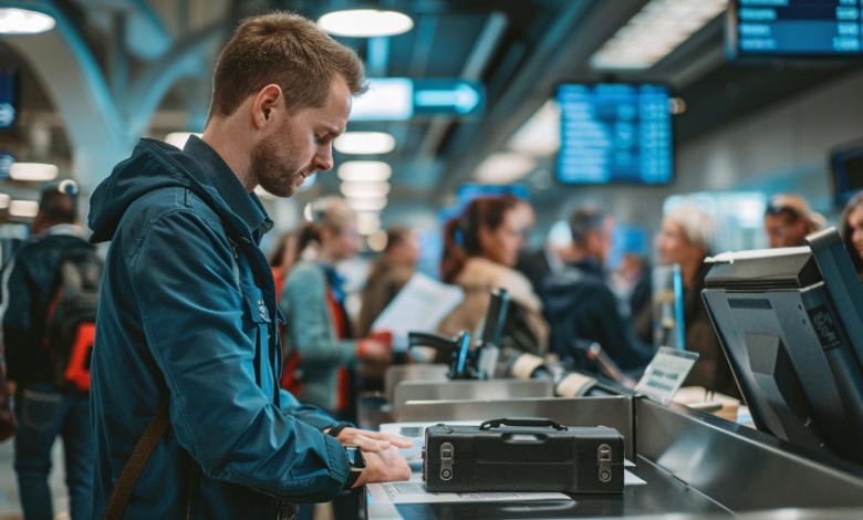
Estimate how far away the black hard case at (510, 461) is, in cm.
147.1
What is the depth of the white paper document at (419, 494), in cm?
146.6
